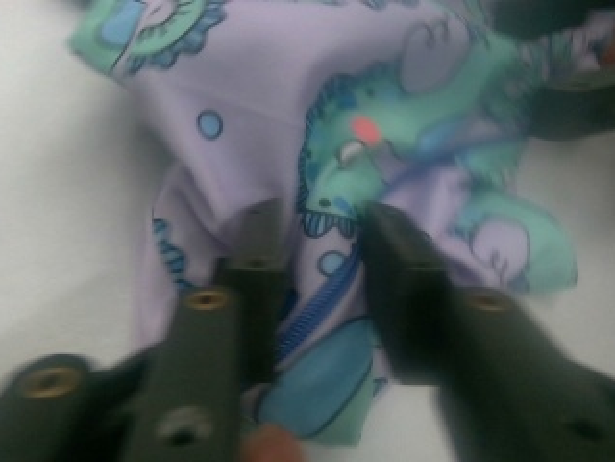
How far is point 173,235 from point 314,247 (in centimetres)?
3.5

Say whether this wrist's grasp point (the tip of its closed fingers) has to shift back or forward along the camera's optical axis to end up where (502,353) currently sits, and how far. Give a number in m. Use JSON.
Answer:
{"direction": "back", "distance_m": 0.050}

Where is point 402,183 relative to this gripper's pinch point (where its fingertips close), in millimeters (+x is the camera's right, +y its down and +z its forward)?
(26, -16, 13)

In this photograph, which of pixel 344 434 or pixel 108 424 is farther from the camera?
pixel 344 434

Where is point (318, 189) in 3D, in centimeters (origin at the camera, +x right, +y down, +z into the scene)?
(0.2, -1.0, 10.4)

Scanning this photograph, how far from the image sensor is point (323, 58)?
0.104 m

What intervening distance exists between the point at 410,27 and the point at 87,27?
8.6 cm

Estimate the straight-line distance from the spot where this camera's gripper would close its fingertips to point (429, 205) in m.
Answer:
0.036

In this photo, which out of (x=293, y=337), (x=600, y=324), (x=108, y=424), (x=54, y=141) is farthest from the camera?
(x=600, y=324)

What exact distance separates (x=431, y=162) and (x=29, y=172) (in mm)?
122

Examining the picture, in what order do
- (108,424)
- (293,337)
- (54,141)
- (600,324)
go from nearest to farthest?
(108,424) < (293,337) < (54,141) < (600,324)

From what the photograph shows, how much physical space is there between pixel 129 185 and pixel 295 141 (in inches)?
2.36

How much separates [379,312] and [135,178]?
8.8cm

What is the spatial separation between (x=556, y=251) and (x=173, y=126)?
12.7 centimetres

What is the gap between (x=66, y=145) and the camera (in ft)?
0.420

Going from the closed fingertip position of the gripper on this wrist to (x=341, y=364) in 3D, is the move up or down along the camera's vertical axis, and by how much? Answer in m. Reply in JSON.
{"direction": "down", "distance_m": 0.028}

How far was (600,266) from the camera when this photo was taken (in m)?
0.186

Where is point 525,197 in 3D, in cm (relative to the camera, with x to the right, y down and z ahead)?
(9.7, -1.5, 19.2)

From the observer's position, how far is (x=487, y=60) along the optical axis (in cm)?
14.4

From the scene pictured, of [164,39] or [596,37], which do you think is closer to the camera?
[164,39]

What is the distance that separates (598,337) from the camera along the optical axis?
0.544 feet

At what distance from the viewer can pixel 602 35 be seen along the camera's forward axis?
178 mm

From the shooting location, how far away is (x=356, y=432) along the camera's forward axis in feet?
0.323

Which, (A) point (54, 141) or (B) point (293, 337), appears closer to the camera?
(B) point (293, 337)

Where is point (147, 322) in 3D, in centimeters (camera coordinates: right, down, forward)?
(-3.9, 2.2, 10.0)

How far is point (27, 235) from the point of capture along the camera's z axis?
4.32 inches

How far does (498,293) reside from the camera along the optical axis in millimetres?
77
